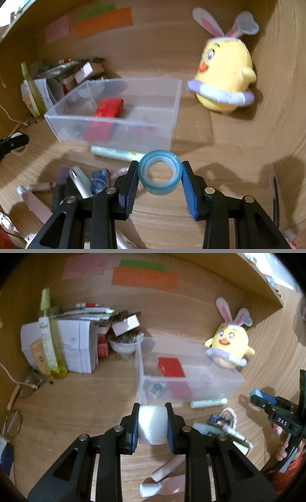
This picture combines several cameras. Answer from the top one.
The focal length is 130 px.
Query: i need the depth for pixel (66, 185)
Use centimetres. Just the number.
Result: 14.7
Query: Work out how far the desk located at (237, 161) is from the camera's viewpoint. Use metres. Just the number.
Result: 0.185
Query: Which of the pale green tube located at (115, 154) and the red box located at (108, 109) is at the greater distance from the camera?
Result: red box
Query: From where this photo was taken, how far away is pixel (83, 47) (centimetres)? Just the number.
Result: 36.5
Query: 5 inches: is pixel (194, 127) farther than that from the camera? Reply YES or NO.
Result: YES.
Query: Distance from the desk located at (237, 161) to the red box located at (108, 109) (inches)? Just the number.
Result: 11.1
